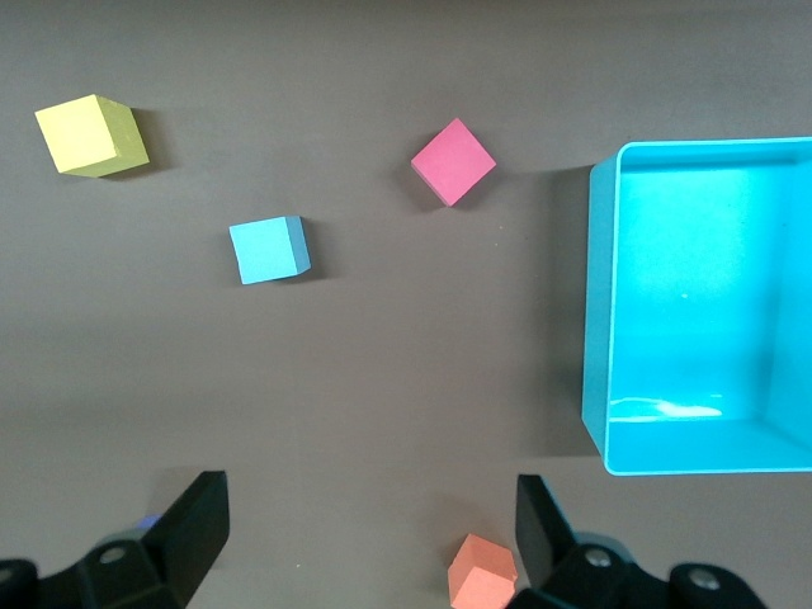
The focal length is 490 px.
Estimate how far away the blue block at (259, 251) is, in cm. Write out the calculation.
True span ≈ 7.3 cm
Edges: (236, 256), (304, 242)
Span in pixels = √((304 − 236)² + (256 − 242)²) = 69 px
Distance = focal length × true span ÷ span in pixels = 490 × 7.3 ÷ 69 = 51.8 cm
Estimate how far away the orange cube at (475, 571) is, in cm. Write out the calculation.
True span ≈ 8.4 cm
Edges: (448, 571), (515, 571)
Span in pixels = 515 − 448 = 67 px
Distance = focal length × true span ÷ span in pixels = 490 × 8.4 ÷ 67 = 61.4 cm
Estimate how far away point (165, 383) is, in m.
0.586
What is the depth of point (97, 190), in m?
0.544
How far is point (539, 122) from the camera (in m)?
0.523
